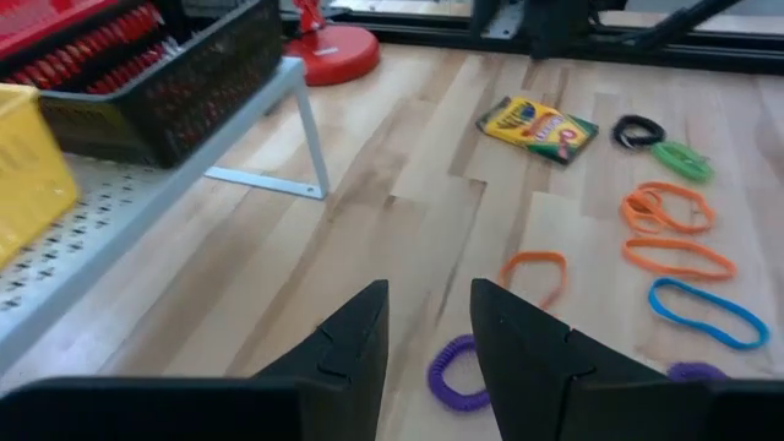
Horizontal centring requires the yellow-green crayon box at [521, 121] to move toward the left.
The horizontal direction the yellow basket at [39, 191] must move in the image to reach the yellow-green crayon box at [521, 121] is right.
With the yellow-green crayon box at [521, 121] as reference, camera depth of the yellow basket at [39, 191]: closer.
Vertical direction of the yellow-green crayon box at [521, 121] from the yellow basket at [39, 191] in the frame: up
